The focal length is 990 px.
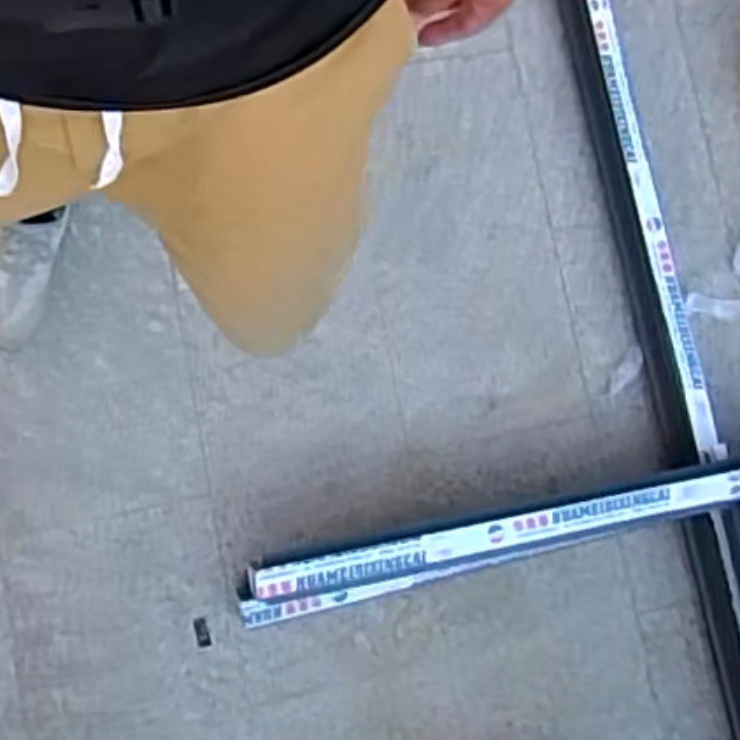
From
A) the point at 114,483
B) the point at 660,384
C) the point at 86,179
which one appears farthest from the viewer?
the point at 660,384

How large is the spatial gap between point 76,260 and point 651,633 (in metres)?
1.02

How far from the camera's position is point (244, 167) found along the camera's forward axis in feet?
2.15

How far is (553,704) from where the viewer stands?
4.957ft

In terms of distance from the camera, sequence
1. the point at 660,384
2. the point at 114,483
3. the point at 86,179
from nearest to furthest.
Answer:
the point at 86,179
the point at 114,483
the point at 660,384

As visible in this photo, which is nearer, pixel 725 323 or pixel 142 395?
pixel 142 395

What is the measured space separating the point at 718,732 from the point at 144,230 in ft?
3.68

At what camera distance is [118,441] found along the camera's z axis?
4.570ft

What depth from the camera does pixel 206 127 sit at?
60.1cm

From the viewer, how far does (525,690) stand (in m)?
1.50

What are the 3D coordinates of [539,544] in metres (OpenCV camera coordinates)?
(0.230, 0.236, 1.410)

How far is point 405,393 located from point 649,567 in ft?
1.50

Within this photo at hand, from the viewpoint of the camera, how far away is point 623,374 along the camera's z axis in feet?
5.01

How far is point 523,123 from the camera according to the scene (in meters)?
1.54

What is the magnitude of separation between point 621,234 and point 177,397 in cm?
70.9

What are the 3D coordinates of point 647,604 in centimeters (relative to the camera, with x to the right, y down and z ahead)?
(41.2, 34.4, 155.0)

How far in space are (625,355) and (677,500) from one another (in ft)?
0.83

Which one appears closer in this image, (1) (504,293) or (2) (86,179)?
(2) (86,179)

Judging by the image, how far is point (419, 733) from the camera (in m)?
1.47

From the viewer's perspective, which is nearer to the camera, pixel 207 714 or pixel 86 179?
pixel 86 179

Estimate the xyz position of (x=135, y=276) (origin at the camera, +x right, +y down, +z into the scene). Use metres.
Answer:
(-0.333, -0.135, 1.371)

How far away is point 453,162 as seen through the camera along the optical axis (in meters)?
1.51

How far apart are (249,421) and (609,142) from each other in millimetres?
688
